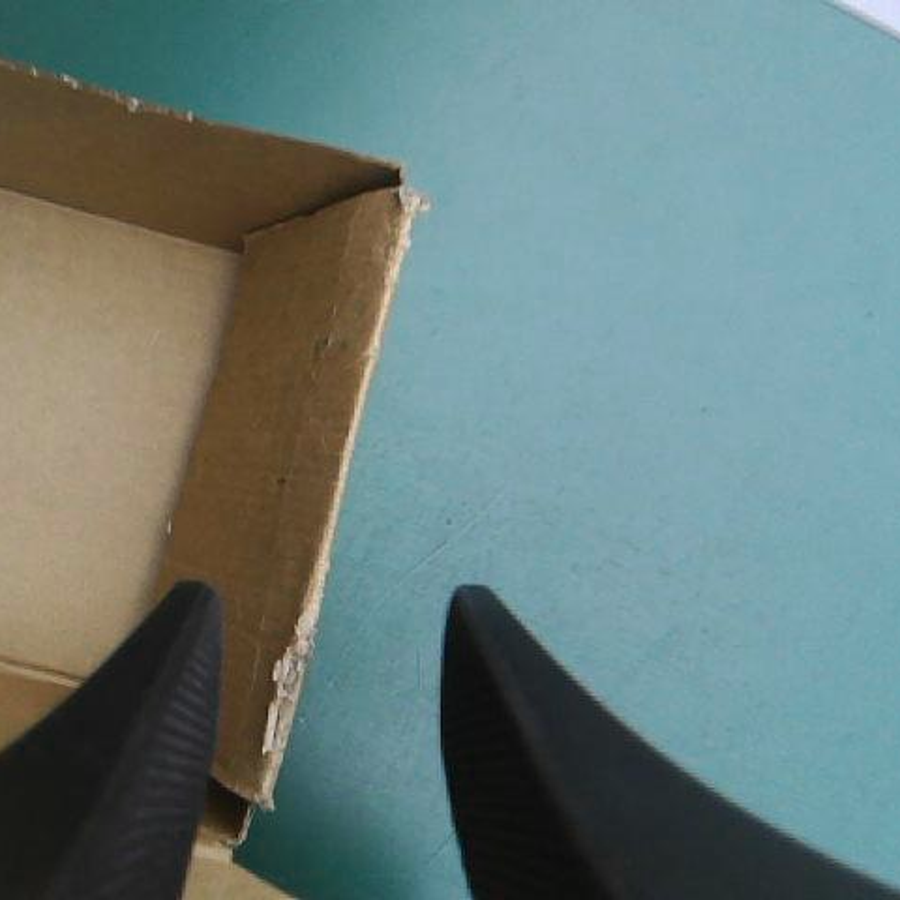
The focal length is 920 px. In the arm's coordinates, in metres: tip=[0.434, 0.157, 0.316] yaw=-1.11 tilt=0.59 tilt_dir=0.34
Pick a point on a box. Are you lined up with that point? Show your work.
Box: pixel (55, 323)
Going straight down, the gripper lands at: (271, 629)
Error right in the picture ≈ -0.083 m
Error up in the picture ≈ 0.108 m
Picture right, in the arm's axes = (cos(yaw), sin(yaw)) = (cos(-1.11), sin(-1.11)) = (0.445, -0.896)
Picture up, in the arm's axes = (-sin(yaw), cos(yaw)) = (0.896, 0.445)
Move = error right · picture right + error up · picture up = -0.083 · (0.445, -0.896) + 0.108 · (0.896, 0.445) = (0.060, 0.122) m
New position = tip + move = (0.434, 0.157) + (0.060, 0.122) = (0.494, 0.279) m
Distance to move = √(0.060² + 0.122²) = 0.136 m
Lined up (within 0.02 m)? 0.136 ≥ 0.02, so no
